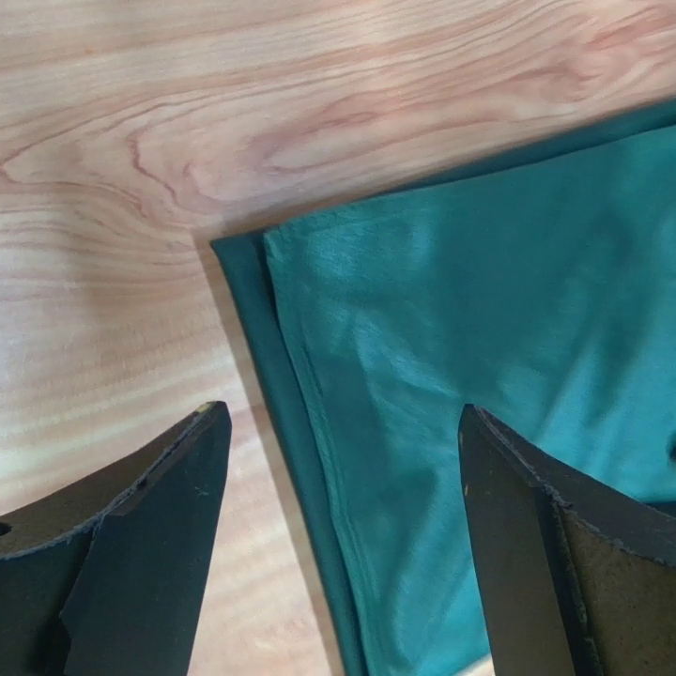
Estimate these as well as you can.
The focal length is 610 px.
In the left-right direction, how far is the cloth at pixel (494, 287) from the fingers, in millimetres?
right 64 mm
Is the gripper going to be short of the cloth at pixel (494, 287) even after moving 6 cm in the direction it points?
yes
